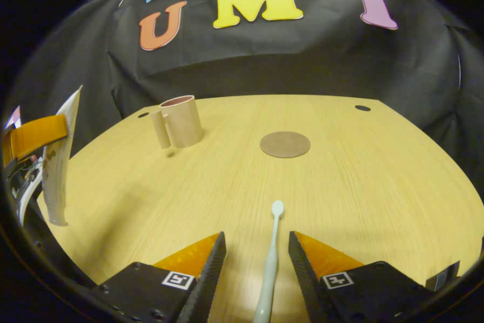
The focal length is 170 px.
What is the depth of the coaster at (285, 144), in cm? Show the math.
True size: about 9.8 cm
Edge pixels: (259, 144), (310, 144)
Size in the image = 310 - 259 = 51 px
Depth = focal length * true size / size in the image = 170 * 9.8 / 51 = 32.7 cm
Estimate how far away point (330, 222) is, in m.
0.18
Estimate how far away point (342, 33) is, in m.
0.43
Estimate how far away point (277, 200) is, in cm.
22.0
